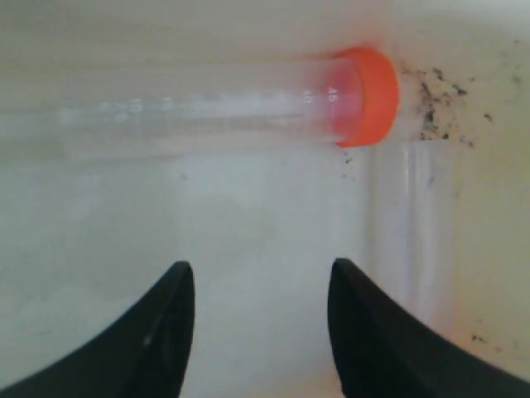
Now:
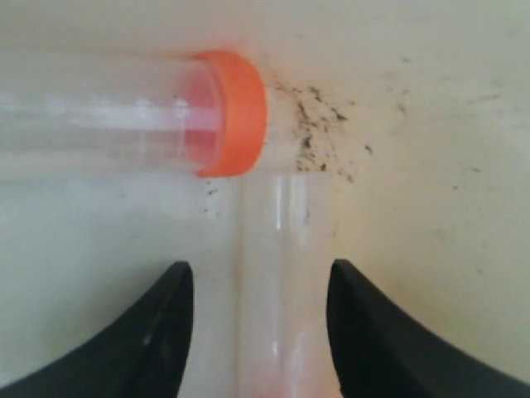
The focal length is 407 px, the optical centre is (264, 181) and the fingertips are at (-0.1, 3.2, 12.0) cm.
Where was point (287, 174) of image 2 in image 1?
[413, 146]
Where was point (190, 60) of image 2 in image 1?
[335, 58]
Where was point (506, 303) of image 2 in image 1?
out of view
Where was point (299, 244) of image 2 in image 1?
[424, 206]
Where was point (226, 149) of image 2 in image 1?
[363, 124]
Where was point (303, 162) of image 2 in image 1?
[426, 134]
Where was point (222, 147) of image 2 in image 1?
[360, 122]
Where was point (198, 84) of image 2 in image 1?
[340, 76]
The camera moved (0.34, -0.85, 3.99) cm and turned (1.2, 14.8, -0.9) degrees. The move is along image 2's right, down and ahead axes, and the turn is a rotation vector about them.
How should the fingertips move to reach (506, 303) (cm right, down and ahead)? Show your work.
Same point in image 1: out of view, so can't triangulate
Estimated depth ≈ 10.1 cm
Right of the camera = (x - centre x) · depth / focal length = (506 - 264) · 10.1 / 407 = 6.0 cm
Down from the camera = (y - centre y) · depth / focal length = (303 - 181) · 10.1 / 407 = 3.0 cm
Offset = (right, down, depth) - fingertips = (6.0, 3.0, 10.1) - (-0.1, 3.2, 12.0) = (6.1, -0.2, -1.9) cm
Between the fingers? no
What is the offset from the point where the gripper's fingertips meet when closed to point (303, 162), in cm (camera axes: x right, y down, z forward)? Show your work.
Same point in image 1: (426, 134)
Lens distortion: small
Corrected for the turn = (426, 134) rotated by (-1.2, -14.8, 0.9) degrees = (314, 147)
Parallax in y = 147 - 162 = -15 px
Pixels from centre = 147 - 181 = -34 px
Depth = (focal length · move down - pixels from centre · move ahead) / parallax = (407 · (-0.85) - (-34) · 3.99) / (-15) = (-345.95 - (-135.66)) / (-15) = -210.29 / (-15) = 14.0 cm
Right of the camera = (x - centre x) · depth / focal length = (303 - 264) · 14.0 / 407 = 1.3 cm
Down from the camera = (y - centre y) · depth / focal length = (162 - 181) · 14.0 / 407 = -0.7 cm
Offset = (right, down, depth) - fingertips = (1.3, -0.7, 14.0) - (-0.1, 3.2, 12.0) = (1.4, -3.9, 2.0) cm
Between the fingers? no
